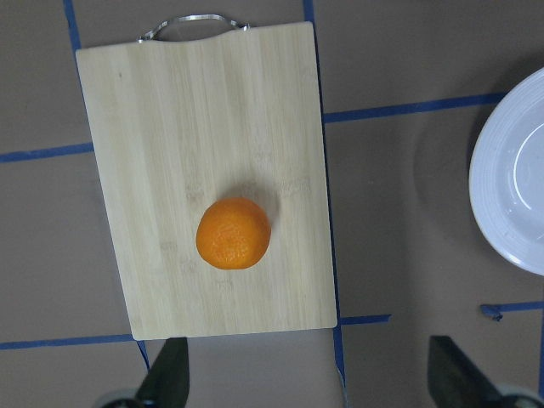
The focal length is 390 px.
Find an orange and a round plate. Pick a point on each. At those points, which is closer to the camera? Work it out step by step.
Orange: at (233, 233), depth ≈ 35.6 cm
Round plate: at (507, 165), depth ≈ 39.5 cm
Compare the depths: 35.6 < 39.5
Closer: orange
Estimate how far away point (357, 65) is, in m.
0.396
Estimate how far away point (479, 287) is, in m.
0.447
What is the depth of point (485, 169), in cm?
38.5
